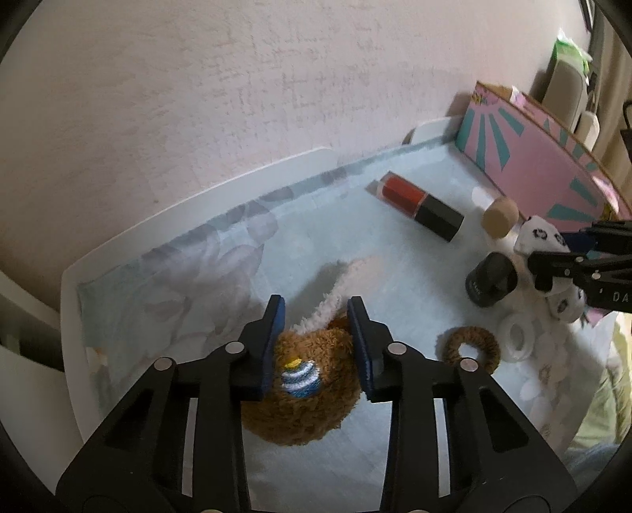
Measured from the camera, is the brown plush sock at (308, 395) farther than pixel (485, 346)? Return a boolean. False
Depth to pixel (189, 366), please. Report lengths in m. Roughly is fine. Approximately 0.07 meters.
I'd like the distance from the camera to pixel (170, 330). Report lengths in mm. It's roughly 145 millimeters from the lens.
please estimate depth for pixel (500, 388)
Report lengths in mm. It's roughly 52 millimeters from the lens.
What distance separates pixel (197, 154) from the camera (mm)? Approximately 140 millimeters.
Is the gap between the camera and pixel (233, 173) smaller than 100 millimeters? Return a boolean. False
